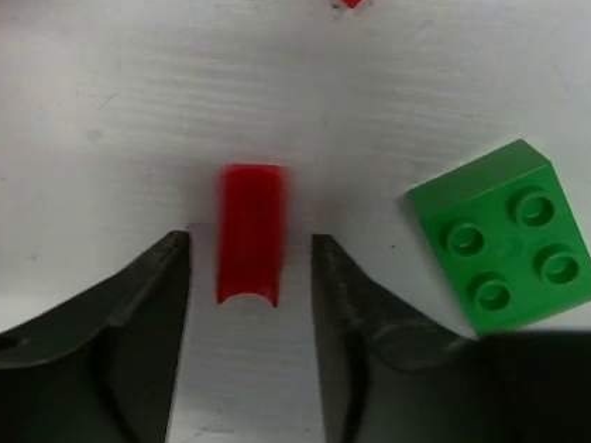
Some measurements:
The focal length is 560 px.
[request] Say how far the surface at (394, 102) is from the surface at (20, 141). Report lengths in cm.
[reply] roughly 10.0 cm
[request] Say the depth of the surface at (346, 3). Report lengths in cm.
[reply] roughly 12.4 cm
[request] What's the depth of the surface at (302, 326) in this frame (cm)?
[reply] roughly 16.5 cm
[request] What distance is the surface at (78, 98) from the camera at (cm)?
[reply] roughly 14.0 cm
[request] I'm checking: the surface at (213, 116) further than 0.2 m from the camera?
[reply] no
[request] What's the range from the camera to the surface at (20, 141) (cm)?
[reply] roughly 14.6 cm
